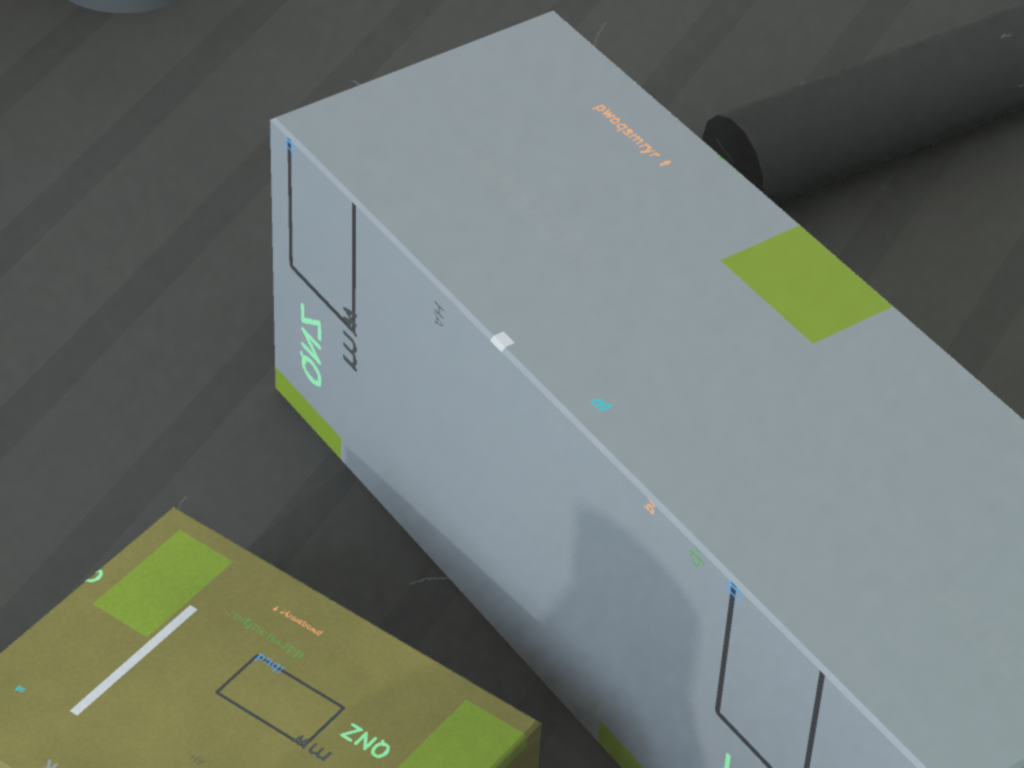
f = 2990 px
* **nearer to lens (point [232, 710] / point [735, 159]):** point [232, 710]
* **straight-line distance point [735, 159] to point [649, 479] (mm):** 181
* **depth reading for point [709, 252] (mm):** 581
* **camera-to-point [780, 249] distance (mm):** 582
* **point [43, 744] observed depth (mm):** 546
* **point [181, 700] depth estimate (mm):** 555
